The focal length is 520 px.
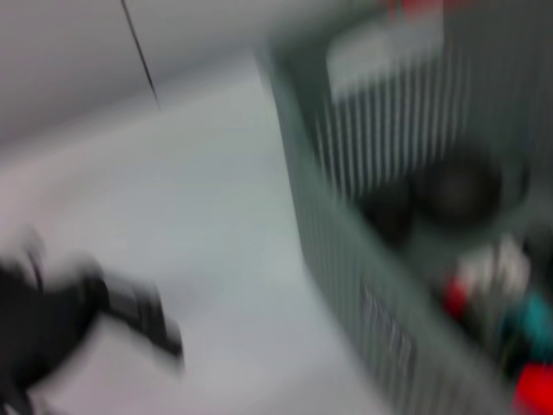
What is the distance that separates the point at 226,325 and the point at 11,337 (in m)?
0.200

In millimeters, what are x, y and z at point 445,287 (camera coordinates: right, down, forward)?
(148, 71, 475)

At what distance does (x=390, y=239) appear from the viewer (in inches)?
20.23

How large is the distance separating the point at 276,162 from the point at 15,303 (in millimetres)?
362

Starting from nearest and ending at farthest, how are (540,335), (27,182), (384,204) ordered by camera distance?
(540,335) → (384,204) → (27,182)

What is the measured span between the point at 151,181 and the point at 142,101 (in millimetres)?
196

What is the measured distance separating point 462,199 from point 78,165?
18.84 inches

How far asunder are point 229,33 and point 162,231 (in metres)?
0.328

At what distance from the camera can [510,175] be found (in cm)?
53.0

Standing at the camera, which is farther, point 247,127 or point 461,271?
point 247,127

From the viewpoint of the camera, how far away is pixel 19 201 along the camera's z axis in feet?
2.147

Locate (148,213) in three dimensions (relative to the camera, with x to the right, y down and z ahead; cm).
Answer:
(-15.6, 0.6, 61.1)

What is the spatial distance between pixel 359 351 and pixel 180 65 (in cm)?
51.1

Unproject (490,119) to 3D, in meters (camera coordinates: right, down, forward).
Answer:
(0.201, -0.086, 0.510)

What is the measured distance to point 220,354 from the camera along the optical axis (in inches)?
18.65

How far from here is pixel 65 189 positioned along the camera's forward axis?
658 mm

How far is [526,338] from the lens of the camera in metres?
0.431

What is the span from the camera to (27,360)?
33.2cm

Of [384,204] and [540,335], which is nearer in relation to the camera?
[540,335]

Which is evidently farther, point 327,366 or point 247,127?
point 247,127

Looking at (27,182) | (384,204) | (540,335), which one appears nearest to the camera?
(540,335)

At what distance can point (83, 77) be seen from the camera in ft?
2.428

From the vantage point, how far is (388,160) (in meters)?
0.514
